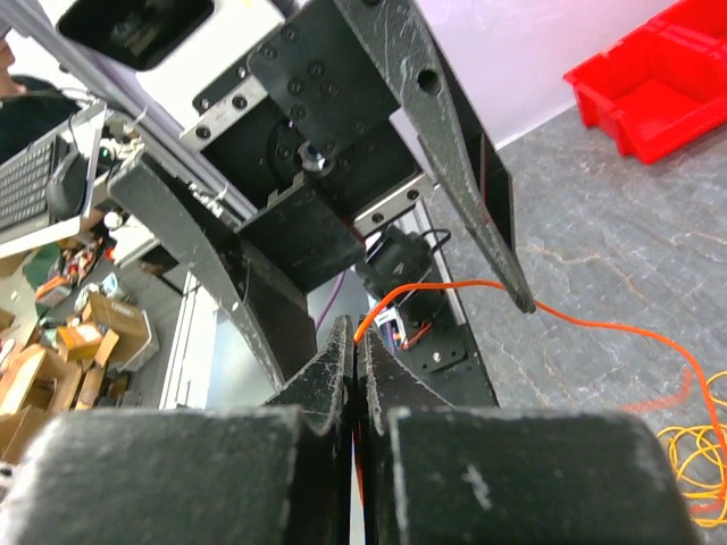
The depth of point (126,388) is 246.3 centimeters.
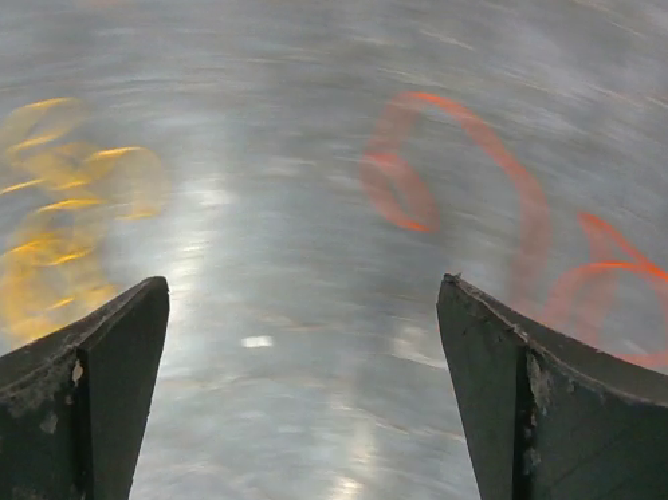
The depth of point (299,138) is 28.3 centimeters.
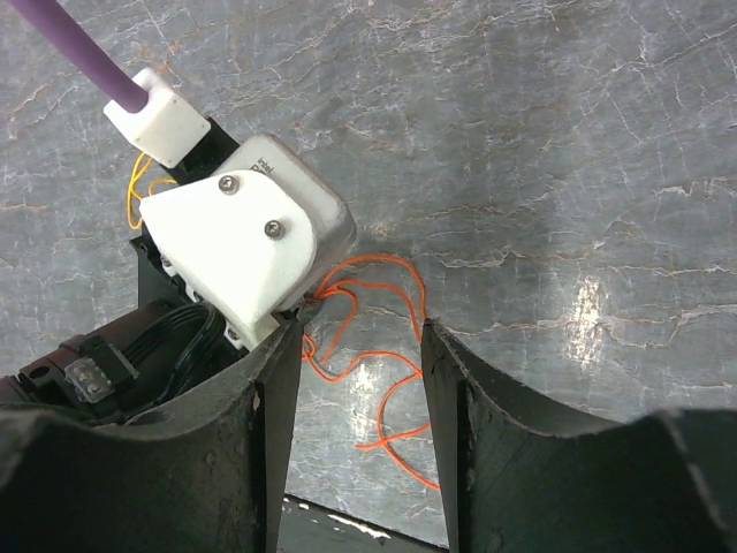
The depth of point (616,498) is 4.2 centimeters.
